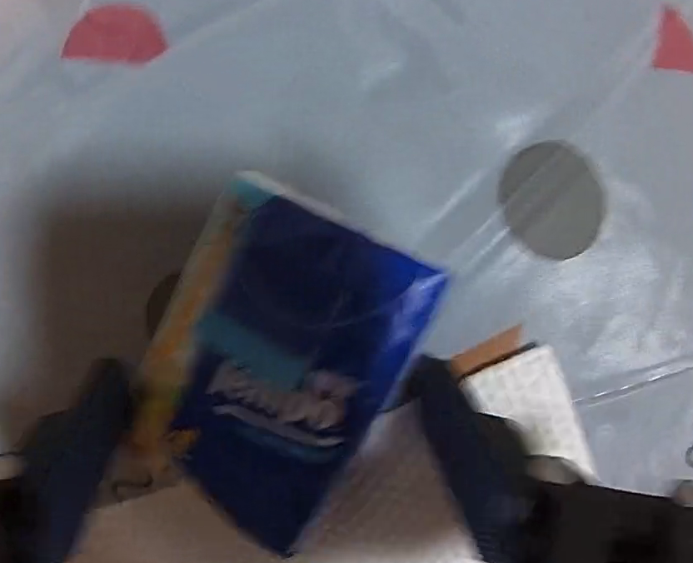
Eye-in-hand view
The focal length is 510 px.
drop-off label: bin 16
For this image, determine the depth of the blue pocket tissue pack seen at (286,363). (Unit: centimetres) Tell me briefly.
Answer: 10.2 cm from the camera.
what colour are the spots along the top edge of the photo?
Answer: They're red.
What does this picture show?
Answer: A close-up wrist-camera view of a shiny packet between two gripper fingers, over a spotted surface.
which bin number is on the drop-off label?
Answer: The label says bin 16.
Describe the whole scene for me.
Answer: A shiny, mostly dark blue packet with an orange-yellow strip along one side sits between two dark, blurry gripper fingers. Below and behind it is a grey surface with red and darker grey spots. A white textured item with a brown edge is partly visible to the right of the packet.
